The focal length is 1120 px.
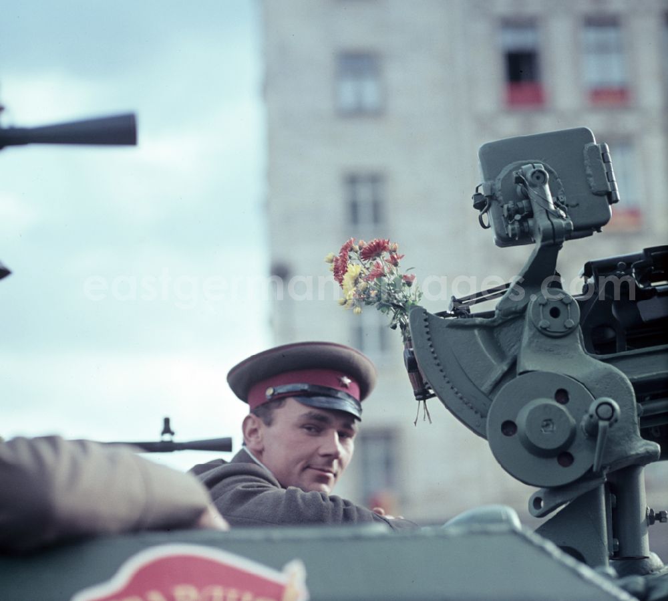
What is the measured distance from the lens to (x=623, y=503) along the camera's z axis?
9.25 feet

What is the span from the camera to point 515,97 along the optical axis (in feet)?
60.2

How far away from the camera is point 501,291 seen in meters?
3.01

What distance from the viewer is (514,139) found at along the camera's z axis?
2965 mm

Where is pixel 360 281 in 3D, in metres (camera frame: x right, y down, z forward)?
(0.07, -0.05, 3.11)

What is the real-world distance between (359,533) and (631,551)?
133 centimetres

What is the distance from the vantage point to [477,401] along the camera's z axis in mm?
2775

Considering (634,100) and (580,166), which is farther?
(634,100)

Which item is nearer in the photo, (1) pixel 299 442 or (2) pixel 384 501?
(1) pixel 299 442

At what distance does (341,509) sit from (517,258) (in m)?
14.7

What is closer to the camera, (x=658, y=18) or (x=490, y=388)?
(x=490, y=388)

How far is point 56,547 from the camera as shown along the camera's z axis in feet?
5.63

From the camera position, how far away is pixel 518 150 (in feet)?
9.68

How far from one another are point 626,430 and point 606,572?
0.51 metres

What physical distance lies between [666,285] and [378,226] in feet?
48.3

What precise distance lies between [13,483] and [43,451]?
8 centimetres

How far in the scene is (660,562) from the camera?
2.76 metres

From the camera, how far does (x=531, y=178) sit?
111 inches

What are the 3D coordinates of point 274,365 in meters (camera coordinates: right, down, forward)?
(-0.21, 0.23, 3.88)

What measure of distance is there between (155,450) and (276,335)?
1374 cm

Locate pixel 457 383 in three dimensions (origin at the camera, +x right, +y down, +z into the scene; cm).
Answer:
(31, 21, 280)

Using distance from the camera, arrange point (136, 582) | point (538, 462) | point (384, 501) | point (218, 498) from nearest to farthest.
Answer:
point (136, 582) → point (538, 462) → point (218, 498) → point (384, 501)

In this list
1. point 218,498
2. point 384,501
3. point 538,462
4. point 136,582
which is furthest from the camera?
point 384,501
